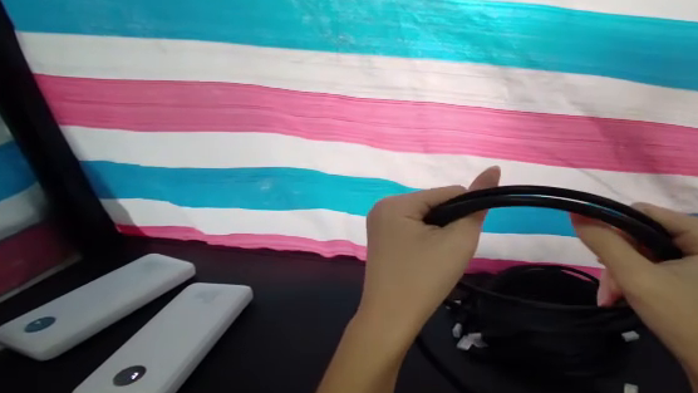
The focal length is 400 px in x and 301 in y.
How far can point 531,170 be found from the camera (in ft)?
1.281

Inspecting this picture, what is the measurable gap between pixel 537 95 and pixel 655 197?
0.203 m

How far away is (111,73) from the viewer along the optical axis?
484 mm

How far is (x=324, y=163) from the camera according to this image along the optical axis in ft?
1.617

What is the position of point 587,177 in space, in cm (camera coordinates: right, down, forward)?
(24.6, -2.3, 37.1)

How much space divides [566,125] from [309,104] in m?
0.267

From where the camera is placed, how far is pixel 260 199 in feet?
1.848

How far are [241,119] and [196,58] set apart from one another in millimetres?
86

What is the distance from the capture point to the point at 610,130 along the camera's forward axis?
0.339 meters

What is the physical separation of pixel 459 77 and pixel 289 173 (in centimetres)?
26.1

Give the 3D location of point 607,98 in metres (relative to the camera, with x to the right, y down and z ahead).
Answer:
(0.254, -0.129, 0.338)

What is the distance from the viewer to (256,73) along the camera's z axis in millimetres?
428

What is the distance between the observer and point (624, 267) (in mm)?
156

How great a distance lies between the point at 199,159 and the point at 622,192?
48.8 centimetres

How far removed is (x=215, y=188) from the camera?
57.2cm

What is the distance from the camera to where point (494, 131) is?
379 mm

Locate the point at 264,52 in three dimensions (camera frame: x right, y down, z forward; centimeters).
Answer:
(-8.0, -18.5, 40.7)
